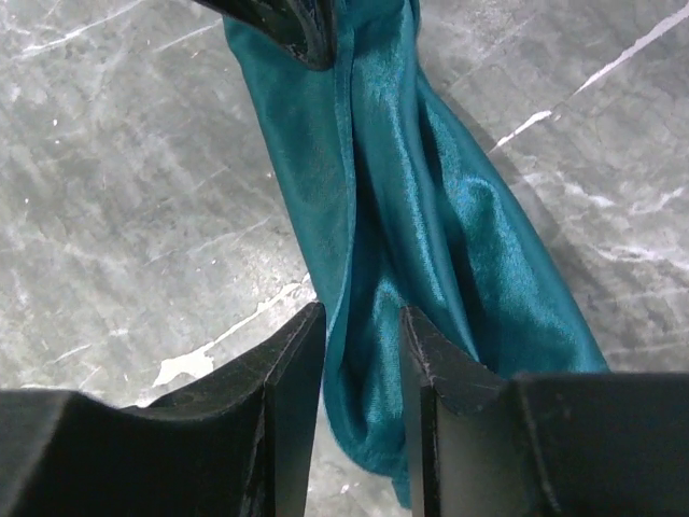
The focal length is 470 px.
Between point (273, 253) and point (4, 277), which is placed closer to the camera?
point (273, 253)

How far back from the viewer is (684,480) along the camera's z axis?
0.028 metres

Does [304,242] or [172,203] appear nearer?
[304,242]

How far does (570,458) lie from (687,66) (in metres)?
0.194

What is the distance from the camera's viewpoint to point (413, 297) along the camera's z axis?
0.171 meters

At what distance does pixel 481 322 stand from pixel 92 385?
195mm

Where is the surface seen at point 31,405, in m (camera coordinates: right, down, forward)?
(-0.023, 0.011, 0.036)

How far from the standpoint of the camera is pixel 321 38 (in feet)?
0.582

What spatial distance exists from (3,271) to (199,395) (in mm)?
245

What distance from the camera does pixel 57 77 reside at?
26.1 centimetres

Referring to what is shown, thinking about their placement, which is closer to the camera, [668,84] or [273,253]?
[668,84]

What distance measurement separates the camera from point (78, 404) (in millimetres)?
36

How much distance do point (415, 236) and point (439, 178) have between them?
2.5 centimetres

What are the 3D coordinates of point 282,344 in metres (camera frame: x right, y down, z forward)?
(-0.014, 0.020, 0.109)

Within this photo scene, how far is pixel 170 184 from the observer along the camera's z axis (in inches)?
9.18

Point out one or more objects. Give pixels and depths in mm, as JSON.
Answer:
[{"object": "napkin", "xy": [399, 217], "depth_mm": 172}]

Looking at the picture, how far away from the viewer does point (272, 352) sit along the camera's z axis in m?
0.103

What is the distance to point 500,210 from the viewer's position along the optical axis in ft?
0.531
